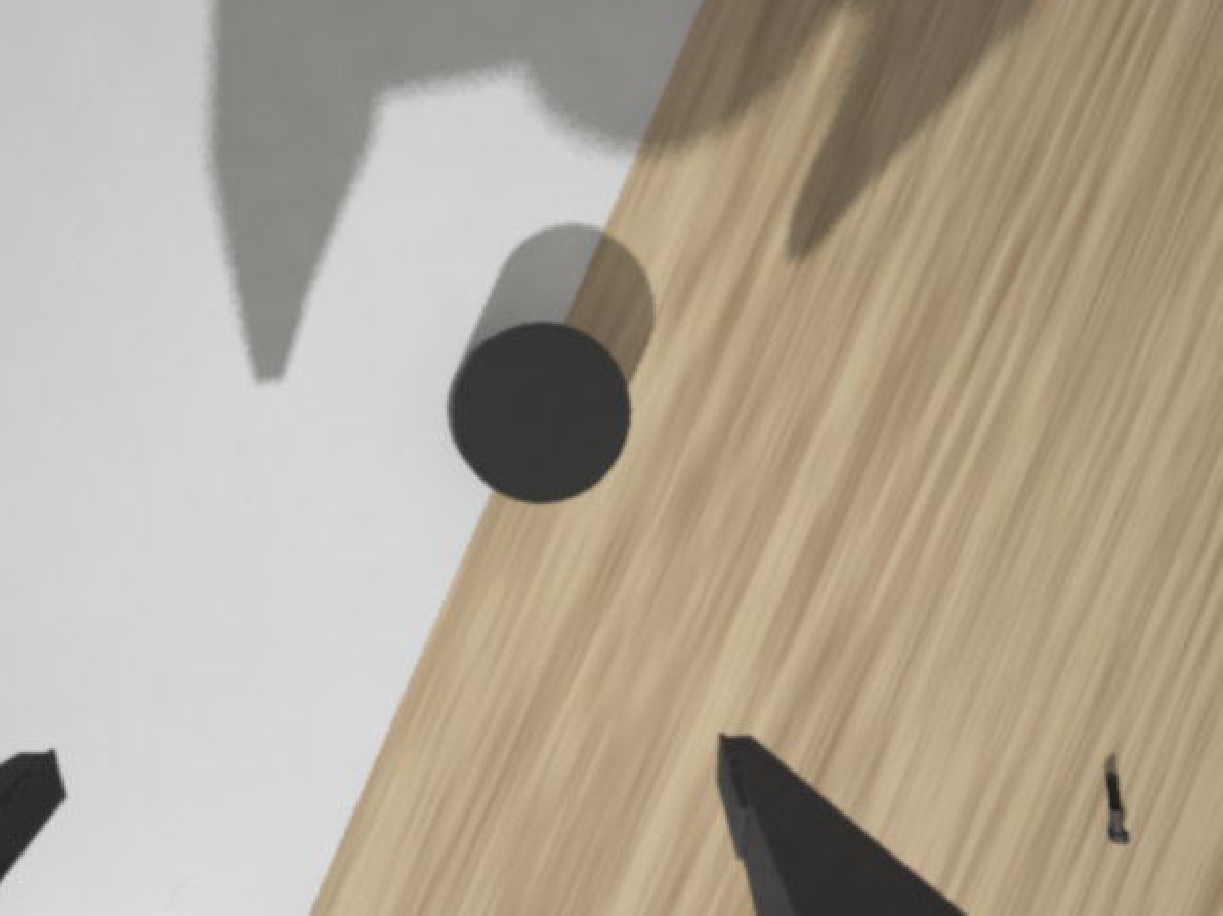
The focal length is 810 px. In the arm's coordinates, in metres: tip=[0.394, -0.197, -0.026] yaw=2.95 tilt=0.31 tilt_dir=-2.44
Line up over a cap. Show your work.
Cap: pixel (539, 412)
Going straight down, the gripper lands at: (392, 639)
Offset right in the picture ≈ 0.030 m
Offset up in the picture ≈ 0.048 m
Picture right, in the arm's axes = (cos(yaw), sin(yaw)) = (cos(2.95), sin(2.95)) = (-0.982, 0.190)
Picture up, in the arm's axes = (-sin(yaw), cos(yaw)) = (-0.190, -0.982)
Move = offset right × picture right + offset up × picture up = 0.030 × (-0.982, 0.190) + 0.048 × (-0.190, -0.982) = (-0.039, -0.041) m
Goal = tip + move = (0.394, -0.197) + (-0.039, -0.041) = (0.355, -0.238) m
Distance to move = √((-0.039)² + (-0.041)²) = 0.057 m
Lined up before moving (within 0.02 m)? 0.057 ≥ 0.02, so no
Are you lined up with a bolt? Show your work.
Bolt: pixel (1115, 810)
Going straight down, the gripper lands at: (392, 639)
Offset right in the picture ≈ 0.182 m
Offset up in the picture ≈ -0.060 m
Picture right, in the arm's axes = (cos(yaw), sin(yaw)) = (cos(2.95), sin(2.95)) = (-0.982, 0.190)
Picture up, in the arm's axes = (-sin(yaw), cos(yaw)) = (-0.190, -0.982)
Move = offset right × picture right + offset up × picture up = 0.182 × (-0.982, 0.190) + (-0.060) × (-0.190, -0.982) = (-0.167, 0.093) m
Goal = tip + move = (0.394, -0.197) + (-0.167, 0.093) = (0.227, -0.104) m
Distance to move = √((-0.167)² + 0.093²) = 0.191 m
Lined up (within 0.02 m)? 0.191 ≥ 0.02, so no
